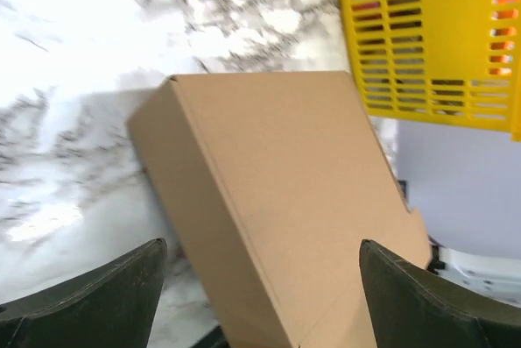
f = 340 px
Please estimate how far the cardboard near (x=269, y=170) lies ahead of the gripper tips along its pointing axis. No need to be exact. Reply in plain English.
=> The approach-axis offset between the TCP and the cardboard near (x=269, y=170) is 9 cm.
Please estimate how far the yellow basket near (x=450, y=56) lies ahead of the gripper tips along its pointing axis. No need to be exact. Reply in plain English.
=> The approach-axis offset between the TCP and the yellow basket near (x=450, y=56) is 34 cm.
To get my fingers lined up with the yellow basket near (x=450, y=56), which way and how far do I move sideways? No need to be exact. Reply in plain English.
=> I need to move sideways to line up with the yellow basket near (x=450, y=56), and the move is 23 cm to the right.
